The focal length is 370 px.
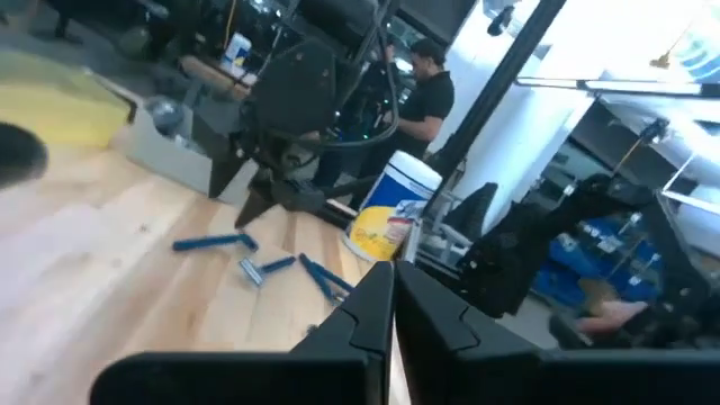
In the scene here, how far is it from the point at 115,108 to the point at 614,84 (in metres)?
4.281

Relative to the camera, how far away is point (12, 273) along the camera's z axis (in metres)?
0.282

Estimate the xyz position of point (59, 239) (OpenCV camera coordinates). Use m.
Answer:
(-0.284, 0.031, 0.337)

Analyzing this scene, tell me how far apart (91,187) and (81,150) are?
106 mm

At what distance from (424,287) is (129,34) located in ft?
16.209

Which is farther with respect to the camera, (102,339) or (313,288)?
(313,288)

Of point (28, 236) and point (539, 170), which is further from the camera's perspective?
point (539, 170)

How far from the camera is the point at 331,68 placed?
305 millimetres

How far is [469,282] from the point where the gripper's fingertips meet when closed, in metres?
0.867

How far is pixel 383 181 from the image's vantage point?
2.328 feet

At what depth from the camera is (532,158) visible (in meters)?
4.271

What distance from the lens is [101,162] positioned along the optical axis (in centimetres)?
50.0

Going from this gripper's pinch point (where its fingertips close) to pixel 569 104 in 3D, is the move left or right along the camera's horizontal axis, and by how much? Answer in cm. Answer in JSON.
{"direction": "right", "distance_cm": 232.6}

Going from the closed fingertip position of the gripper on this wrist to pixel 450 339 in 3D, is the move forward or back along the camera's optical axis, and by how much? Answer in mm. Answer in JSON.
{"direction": "back", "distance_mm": 48}

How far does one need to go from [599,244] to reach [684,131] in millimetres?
1525

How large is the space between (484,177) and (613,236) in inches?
68.54

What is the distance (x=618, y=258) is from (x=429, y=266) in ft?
15.159

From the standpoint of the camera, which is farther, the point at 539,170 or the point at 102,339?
the point at 539,170

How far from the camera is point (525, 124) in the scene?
13.911ft

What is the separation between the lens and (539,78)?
4.077 meters

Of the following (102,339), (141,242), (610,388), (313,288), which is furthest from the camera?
(313,288)

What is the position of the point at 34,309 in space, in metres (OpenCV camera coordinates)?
(-0.242, 0.077, 0.265)

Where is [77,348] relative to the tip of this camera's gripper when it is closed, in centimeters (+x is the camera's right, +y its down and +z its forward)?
(-21.4, 8.3, 14.8)

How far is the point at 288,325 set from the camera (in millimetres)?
405

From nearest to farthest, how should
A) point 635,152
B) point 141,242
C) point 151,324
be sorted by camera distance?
point 151,324 < point 141,242 < point 635,152

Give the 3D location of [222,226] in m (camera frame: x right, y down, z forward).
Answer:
(-0.202, 0.030, 0.523)

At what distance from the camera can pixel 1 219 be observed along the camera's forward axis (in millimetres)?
323
